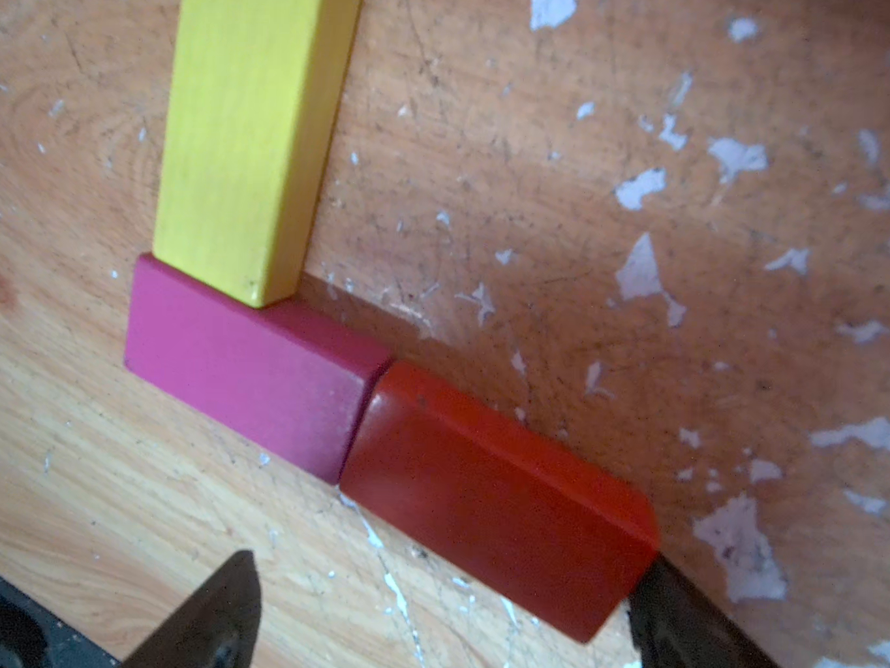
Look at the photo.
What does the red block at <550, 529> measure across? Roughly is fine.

30 millimetres.

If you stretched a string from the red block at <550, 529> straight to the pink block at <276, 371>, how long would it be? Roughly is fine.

64 millimetres.

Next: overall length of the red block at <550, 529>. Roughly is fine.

60 millimetres.

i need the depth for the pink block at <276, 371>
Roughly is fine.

94 millimetres.

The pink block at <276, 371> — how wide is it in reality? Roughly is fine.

29 millimetres.

